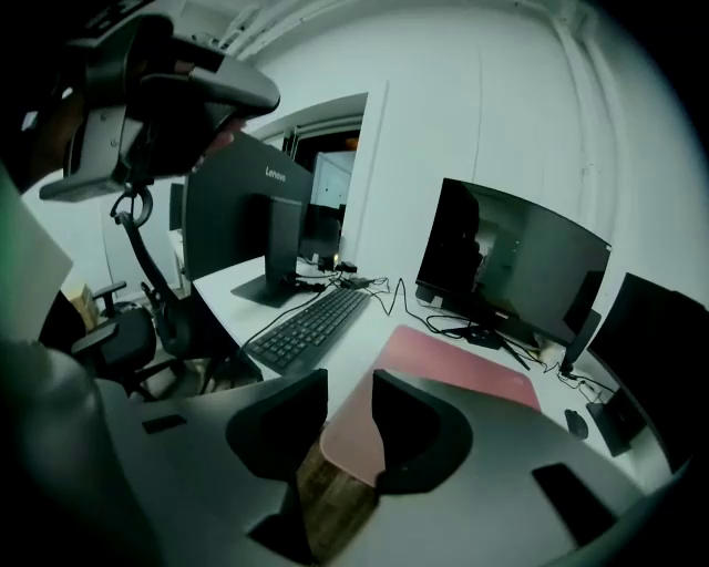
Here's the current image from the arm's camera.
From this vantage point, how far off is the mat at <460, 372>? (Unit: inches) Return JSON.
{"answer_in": 12.7}
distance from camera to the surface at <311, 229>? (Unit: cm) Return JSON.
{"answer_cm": 85.9}
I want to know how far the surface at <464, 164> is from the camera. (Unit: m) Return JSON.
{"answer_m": 0.526}
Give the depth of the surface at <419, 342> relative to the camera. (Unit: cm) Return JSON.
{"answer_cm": 41.1}
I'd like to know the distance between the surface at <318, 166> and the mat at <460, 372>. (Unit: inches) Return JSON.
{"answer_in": 61.0}
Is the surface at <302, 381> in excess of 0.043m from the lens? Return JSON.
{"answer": true}
